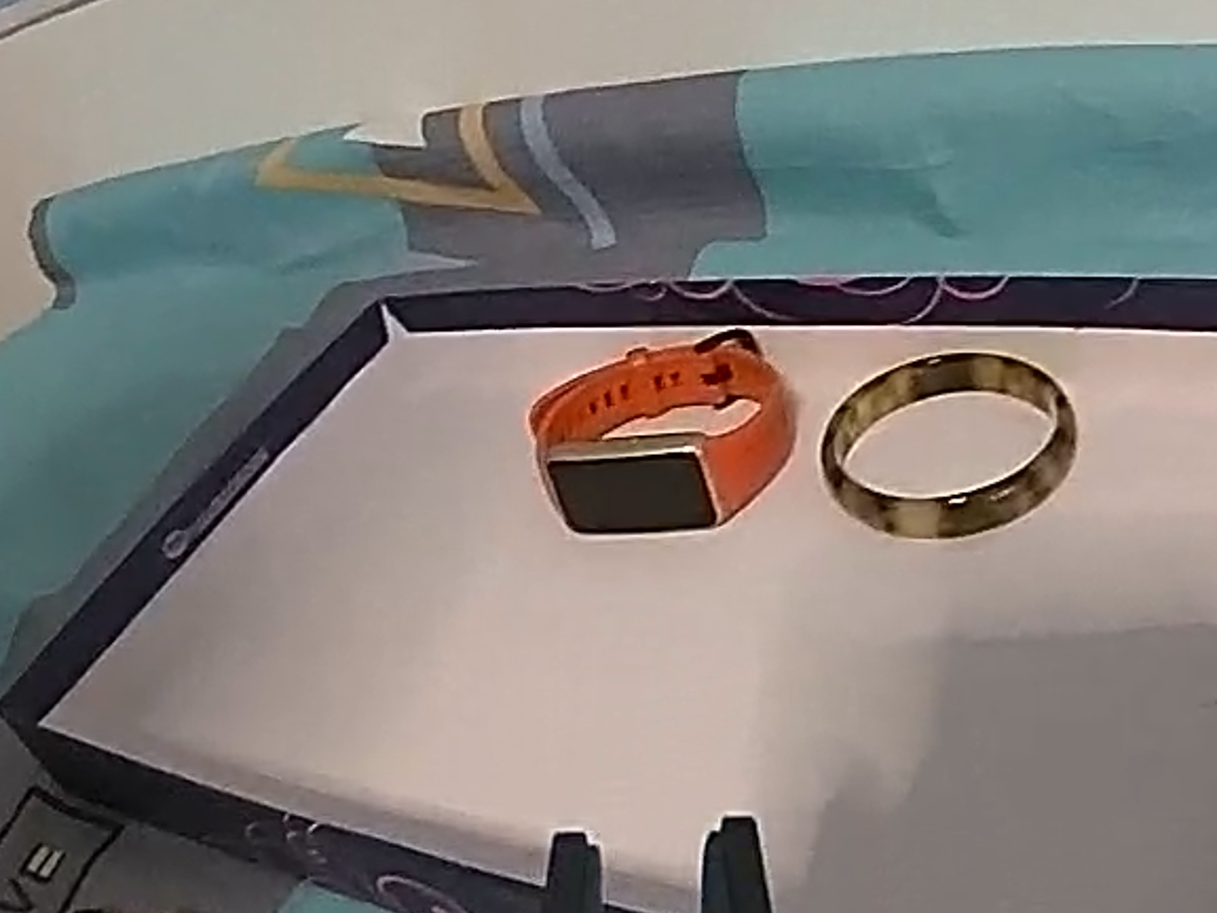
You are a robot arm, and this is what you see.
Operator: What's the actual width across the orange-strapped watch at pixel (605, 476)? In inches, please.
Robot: about 2.5 in
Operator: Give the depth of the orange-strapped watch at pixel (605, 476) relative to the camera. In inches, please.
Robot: about 12.2 in
